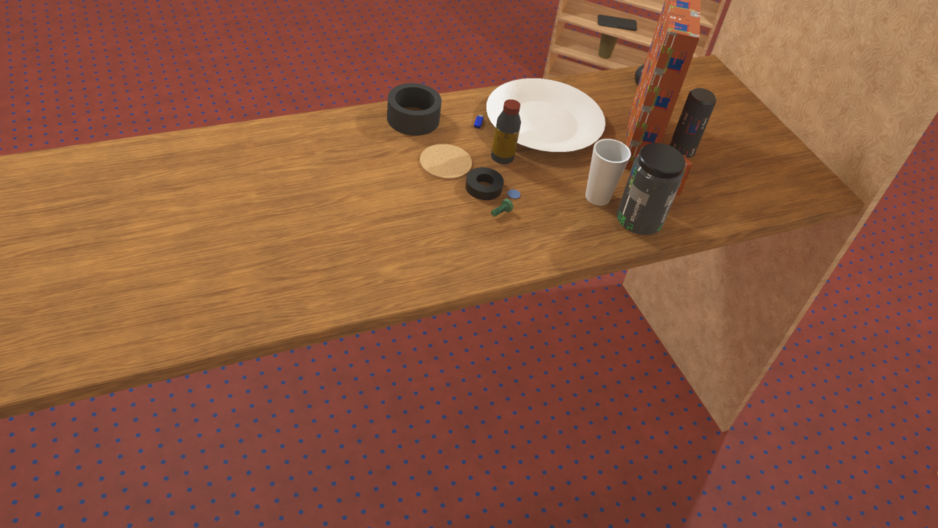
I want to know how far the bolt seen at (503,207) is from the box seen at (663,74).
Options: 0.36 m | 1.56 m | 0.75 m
0.36 m
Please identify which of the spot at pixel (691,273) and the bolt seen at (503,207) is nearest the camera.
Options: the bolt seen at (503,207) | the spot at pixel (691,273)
the bolt seen at (503,207)
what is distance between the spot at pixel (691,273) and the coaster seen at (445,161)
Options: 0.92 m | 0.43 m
0.92 m
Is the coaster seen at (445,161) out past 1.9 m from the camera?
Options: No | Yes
No
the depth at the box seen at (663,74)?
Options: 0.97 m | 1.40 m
1.40 m
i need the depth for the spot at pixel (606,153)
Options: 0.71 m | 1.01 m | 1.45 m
1.45 m
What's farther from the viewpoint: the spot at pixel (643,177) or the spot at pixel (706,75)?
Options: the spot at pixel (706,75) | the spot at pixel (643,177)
the spot at pixel (706,75)
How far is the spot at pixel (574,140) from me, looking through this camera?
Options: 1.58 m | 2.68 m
1.58 m
